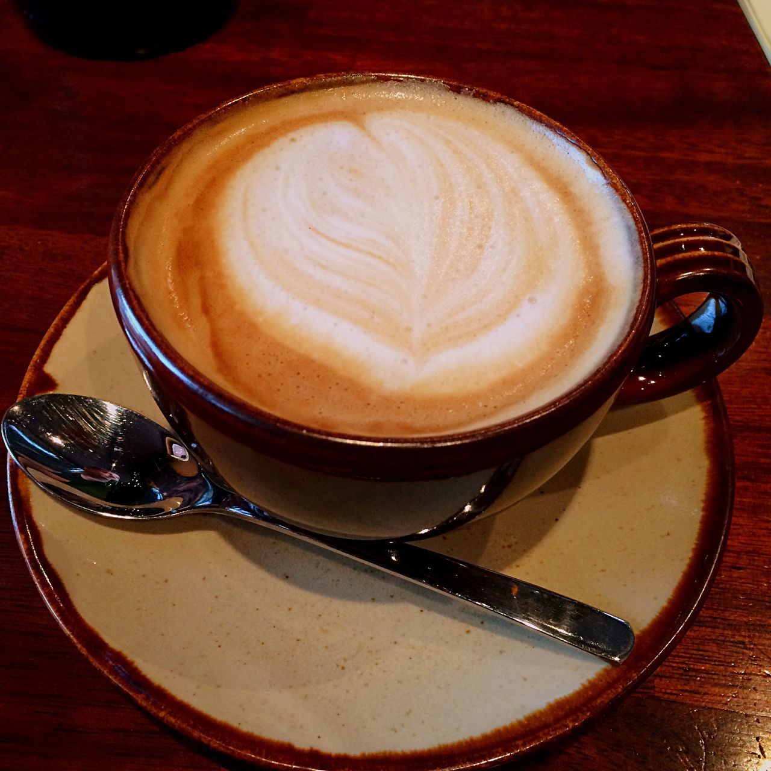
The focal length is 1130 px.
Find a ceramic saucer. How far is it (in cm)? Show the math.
Position in the image: (360, 625)
Endpoints: (41, 593), (705, 588)
Size in pixels = √((705 − 41)² + (593 − 588)²) = 664 px
True size ≈ 13.8 cm
Depth = focal length × true size / size in pixels = 1130 × 13.8 / 664 = 23.5 cm
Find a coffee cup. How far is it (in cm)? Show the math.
Position in the image: (405, 300)
Endpoints: (109, 277), (757, 318)
Size in pixels = √((757 − 109)² + (318 − 277)²) = 649 px
True size ≈ 13.8 cm
Depth = focal length × true size / size in pixels = 1130 × 13.8 / 649 = 24.0 cm
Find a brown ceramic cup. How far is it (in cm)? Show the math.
Position in the image: (461, 457)
Endpoints: (179, 429), (757, 327)
Size in pixels = √((757 − 179)² + (429 − 327)²) = 587 px
True size ≈ 11.2 cm
Depth = focal length × true size / size in pixels = 1130 × 11.2 / 587 = 21.6 cm
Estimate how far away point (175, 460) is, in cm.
26.2
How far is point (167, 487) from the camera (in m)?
0.256
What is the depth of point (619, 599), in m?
0.237
